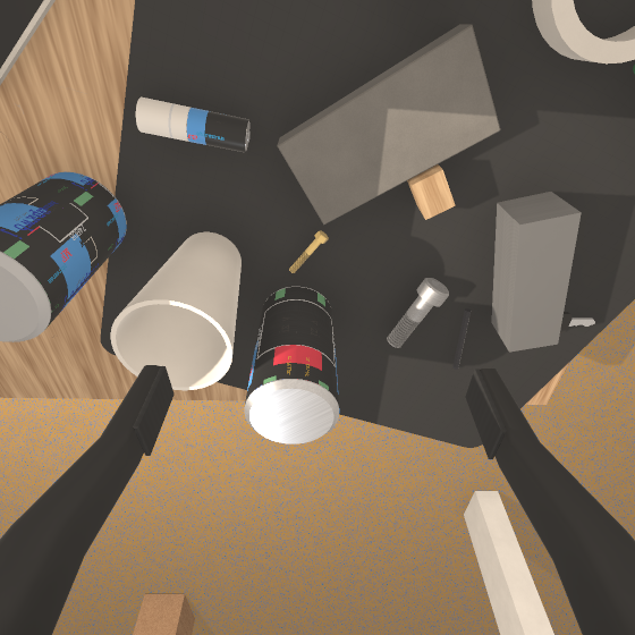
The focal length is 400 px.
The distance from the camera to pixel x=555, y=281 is 12.0 inches.
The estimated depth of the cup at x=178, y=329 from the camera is 11.9 inches.
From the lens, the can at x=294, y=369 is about 10.5 inches away.
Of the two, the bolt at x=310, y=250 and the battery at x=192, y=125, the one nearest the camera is the battery.
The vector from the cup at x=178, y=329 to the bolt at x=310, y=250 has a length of 4.7 inches.
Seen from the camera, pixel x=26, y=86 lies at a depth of 10.4 inches.
